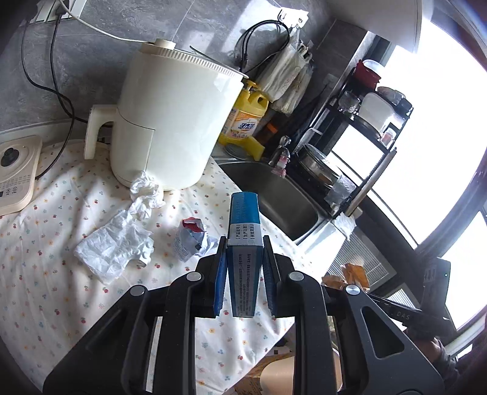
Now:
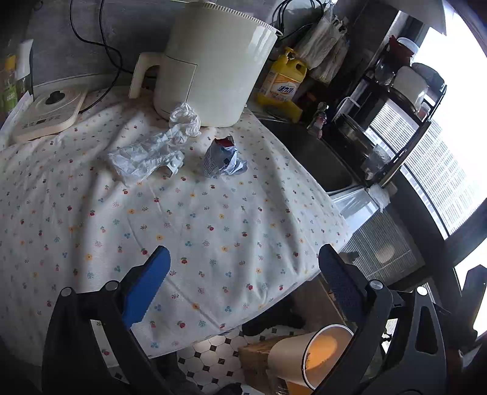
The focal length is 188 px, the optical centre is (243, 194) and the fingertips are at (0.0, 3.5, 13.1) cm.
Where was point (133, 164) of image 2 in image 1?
[105, 260]
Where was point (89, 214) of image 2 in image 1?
[81, 322]
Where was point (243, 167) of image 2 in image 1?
[214, 245]
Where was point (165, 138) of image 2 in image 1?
[129, 218]
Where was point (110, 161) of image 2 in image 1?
[81, 259]
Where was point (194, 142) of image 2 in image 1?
[159, 216]
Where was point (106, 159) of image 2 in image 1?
[76, 255]
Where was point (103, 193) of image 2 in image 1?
[86, 296]
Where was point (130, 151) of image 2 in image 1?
[97, 243]
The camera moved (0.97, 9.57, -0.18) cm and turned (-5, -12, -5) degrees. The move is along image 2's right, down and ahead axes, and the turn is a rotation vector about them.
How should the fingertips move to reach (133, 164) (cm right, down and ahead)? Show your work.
In image 1: (105, 260)
Lens distortion: too large to triangulate
Depth ≈ 22.6 cm
Right of the camera ≈ -15.3 cm
Down from the camera ≈ -4.2 cm
Offset = (right, down, depth) - fingertips = (-15.3, -4.2, 22.6) - (0.0, 3.5, 13.1) = (-15.3, -7.7, 9.5) cm
Would closing now pinch that exact spot? no
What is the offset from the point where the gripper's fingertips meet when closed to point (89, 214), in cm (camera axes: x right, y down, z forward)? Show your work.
In image 1: (81, 322)
Lens distortion: too large to triangulate
Depth ≈ 16.4 cm
Right of the camera ≈ -18.0 cm
Down from the camera ≈ 2.4 cm
Offset = (right, down, depth) - fingertips = (-18.0, 2.4, 16.4) - (0.0, 3.5, 13.1) = (-18.0, -1.1, 3.3) cm
Would closing now pinch that exact spot? no
